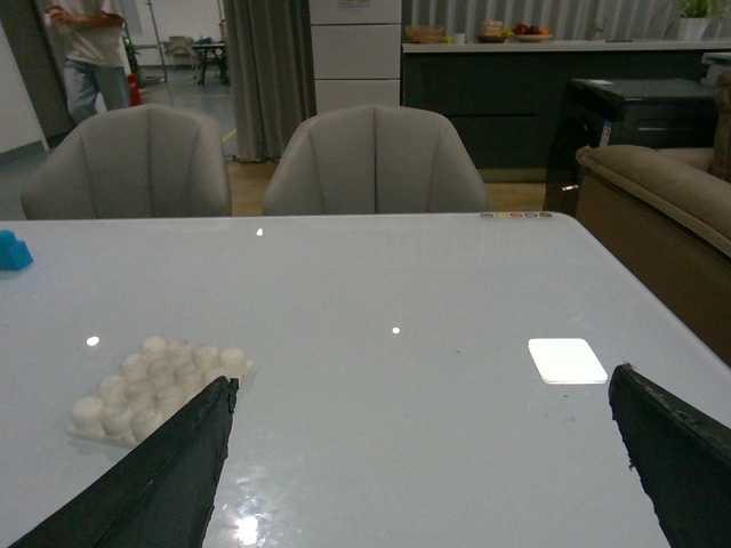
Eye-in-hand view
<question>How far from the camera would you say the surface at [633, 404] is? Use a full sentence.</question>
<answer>The estimated depth of the surface at [633, 404] from the camera is 0.091 m.</answer>
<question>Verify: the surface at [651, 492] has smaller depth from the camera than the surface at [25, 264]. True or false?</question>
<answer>True</answer>
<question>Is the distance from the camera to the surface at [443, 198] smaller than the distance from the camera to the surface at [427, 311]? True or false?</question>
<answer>False</answer>
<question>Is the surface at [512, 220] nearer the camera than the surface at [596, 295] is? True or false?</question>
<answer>False</answer>
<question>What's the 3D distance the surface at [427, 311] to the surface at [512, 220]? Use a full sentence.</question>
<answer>In the real scene, the surface at [427, 311] and the surface at [512, 220] are separated by 0.365 m, point to point.</answer>
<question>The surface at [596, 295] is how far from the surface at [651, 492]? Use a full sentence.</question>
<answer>As the crow flies, the surface at [651, 492] to the surface at [596, 295] is 0.615 m.</answer>
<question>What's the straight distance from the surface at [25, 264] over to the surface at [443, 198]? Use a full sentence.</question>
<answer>As the crow flies, the surface at [25, 264] to the surface at [443, 198] is 0.766 m.</answer>
